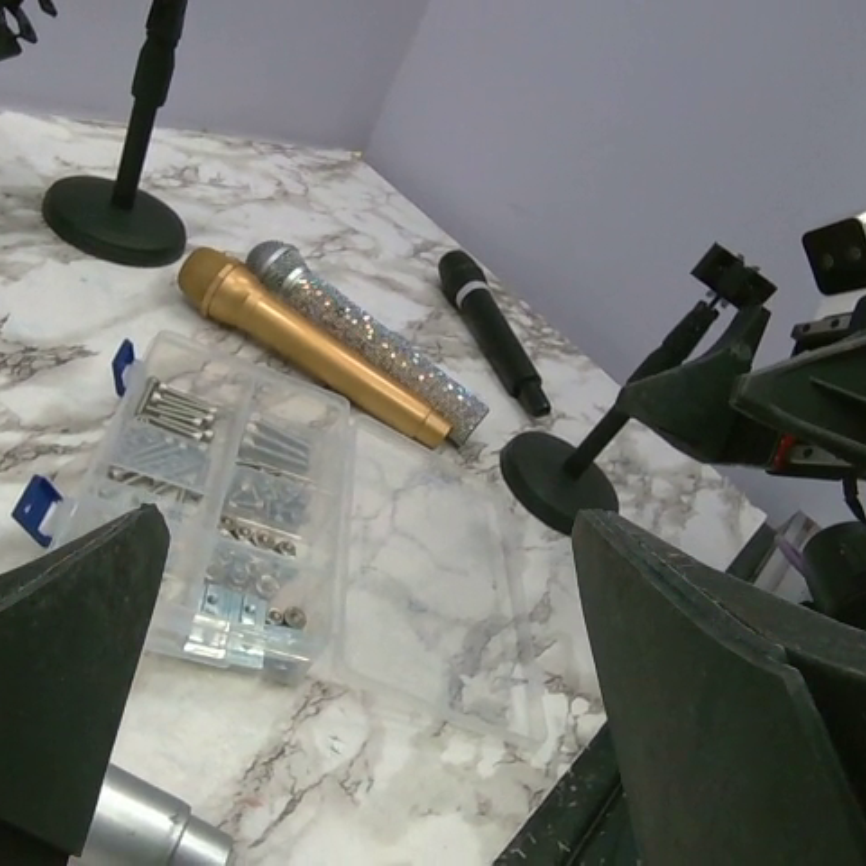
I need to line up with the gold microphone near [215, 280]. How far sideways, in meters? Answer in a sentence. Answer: For the fingers to line up with the gold microphone near [215, 280], the hand should shift 0.130 m to the left.
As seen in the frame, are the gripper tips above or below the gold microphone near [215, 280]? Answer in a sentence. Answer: The gripper tips appear below the gold microphone near [215, 280] in the frame.
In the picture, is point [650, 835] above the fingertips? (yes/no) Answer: No.
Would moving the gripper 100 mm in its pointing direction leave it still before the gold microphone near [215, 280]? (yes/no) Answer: yes
